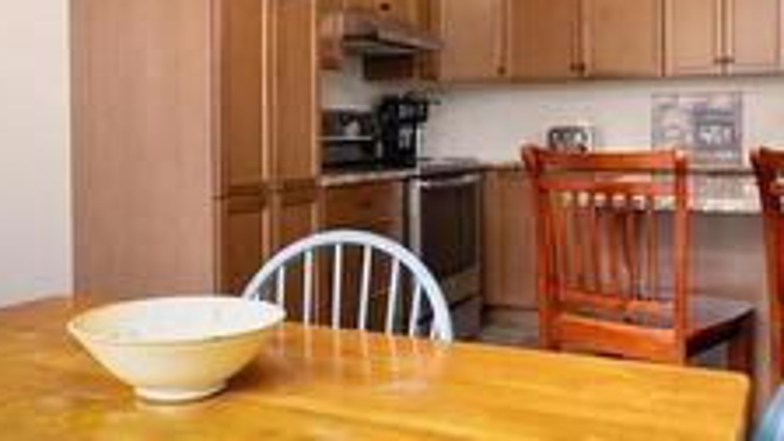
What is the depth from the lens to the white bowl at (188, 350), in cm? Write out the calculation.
Edges: (67, 325), (281, 325)
True size across the line of sight ~ 26.8 cm
Apparent size = 281 - 67 = 214 px
Focal length ~ 790 px
Depth = focal length * true size / apparent size = 790 * 26.8 / 214 = 98.9 cm
